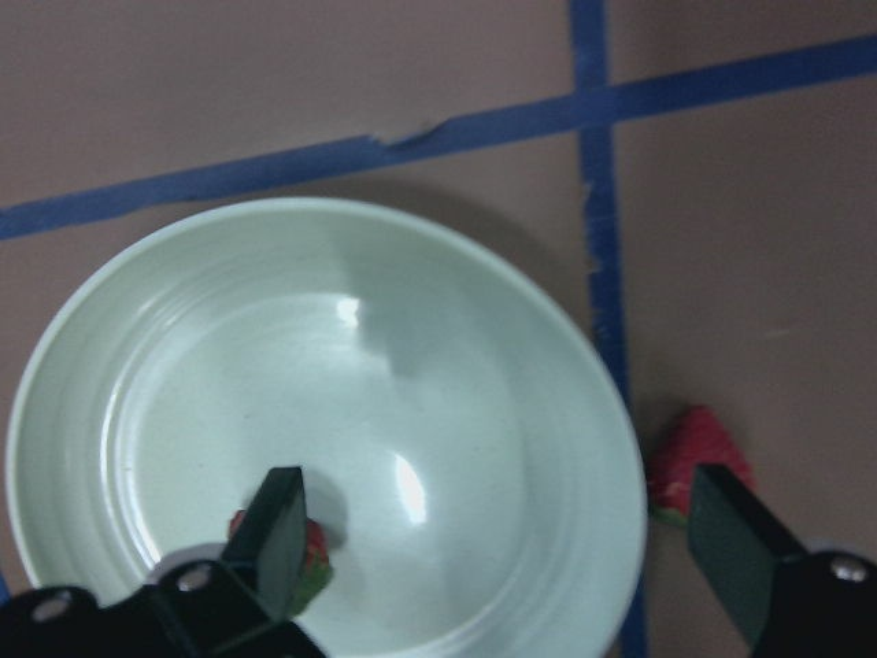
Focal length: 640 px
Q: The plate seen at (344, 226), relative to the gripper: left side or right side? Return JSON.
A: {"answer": "left"}
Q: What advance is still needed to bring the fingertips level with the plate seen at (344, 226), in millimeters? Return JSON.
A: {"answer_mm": 29}
